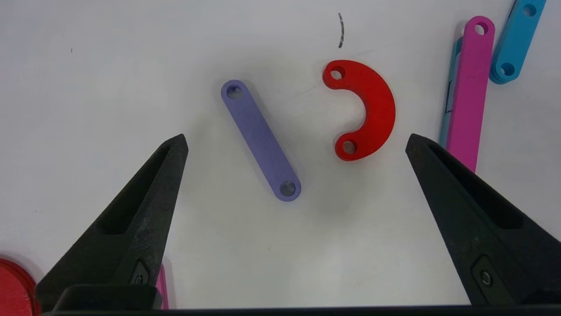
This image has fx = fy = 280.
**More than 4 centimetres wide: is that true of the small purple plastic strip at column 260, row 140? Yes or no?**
No

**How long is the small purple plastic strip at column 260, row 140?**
8.8 centimetres

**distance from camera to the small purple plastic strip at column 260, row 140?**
18.3 centimetres

